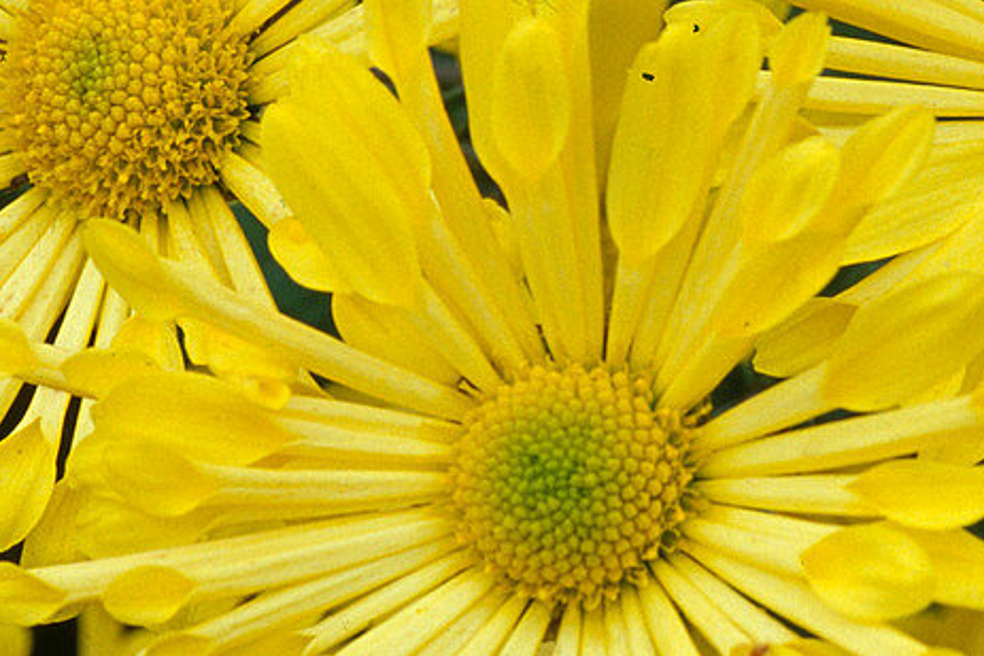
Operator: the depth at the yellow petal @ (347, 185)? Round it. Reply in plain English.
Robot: I'd say 22 cm.
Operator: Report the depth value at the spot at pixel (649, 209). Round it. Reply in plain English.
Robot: It's 23 cm away.
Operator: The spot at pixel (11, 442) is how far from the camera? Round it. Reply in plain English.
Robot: Close to 23 cm.
